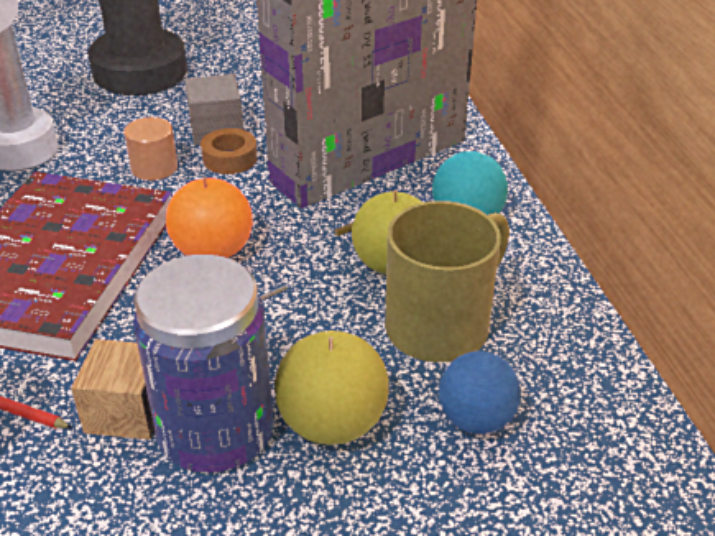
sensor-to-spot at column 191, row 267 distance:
58.2 centimeters
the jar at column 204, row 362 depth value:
55.0 centimeters
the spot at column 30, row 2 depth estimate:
118.4 centimeters
